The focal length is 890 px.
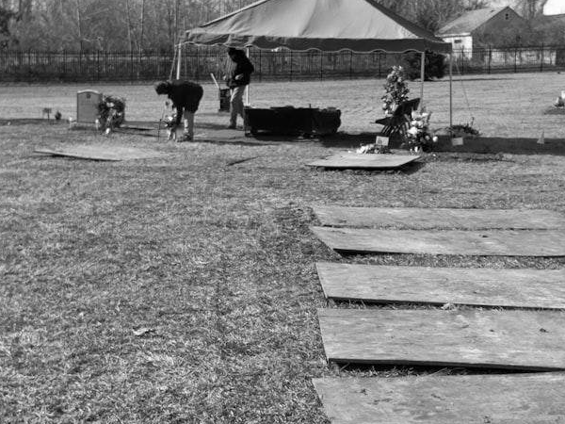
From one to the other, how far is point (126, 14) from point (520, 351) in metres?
55.1

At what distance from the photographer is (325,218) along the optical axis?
7576mm

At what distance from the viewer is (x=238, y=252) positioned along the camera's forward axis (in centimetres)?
624

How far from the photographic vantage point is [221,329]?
14.8 feet

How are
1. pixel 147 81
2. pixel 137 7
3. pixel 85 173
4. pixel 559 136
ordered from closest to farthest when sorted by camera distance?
pixel 85 173 < pixel 559 136 < pixel 147 81 < pixel 137 7

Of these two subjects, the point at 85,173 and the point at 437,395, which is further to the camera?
the point at 85,173

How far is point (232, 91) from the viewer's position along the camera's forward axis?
18445 mm

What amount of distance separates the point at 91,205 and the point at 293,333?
13.5 feet

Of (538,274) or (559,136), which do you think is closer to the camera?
(538,274)

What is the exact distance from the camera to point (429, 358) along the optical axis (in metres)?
4.01

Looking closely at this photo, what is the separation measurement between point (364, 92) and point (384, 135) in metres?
19.6

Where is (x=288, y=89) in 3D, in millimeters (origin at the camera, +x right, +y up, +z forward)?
(247, 4910, 35772)

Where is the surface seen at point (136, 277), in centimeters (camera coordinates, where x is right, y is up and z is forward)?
(-91, -41, 553)

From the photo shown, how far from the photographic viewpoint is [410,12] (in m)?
67.9

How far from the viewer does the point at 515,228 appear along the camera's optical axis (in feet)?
23.7

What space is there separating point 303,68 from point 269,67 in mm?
1802

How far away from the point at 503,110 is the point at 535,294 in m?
18.0

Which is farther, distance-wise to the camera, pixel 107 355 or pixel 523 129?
pixel 523 129

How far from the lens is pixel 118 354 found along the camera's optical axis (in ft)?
13.5

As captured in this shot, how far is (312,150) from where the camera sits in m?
13.5

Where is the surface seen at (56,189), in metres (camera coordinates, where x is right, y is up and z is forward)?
(-2.30, 0.23, 9.05)

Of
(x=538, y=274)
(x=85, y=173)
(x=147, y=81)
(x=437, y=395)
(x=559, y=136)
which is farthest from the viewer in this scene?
(x=147, y=81)

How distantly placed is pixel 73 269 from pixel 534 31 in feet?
212
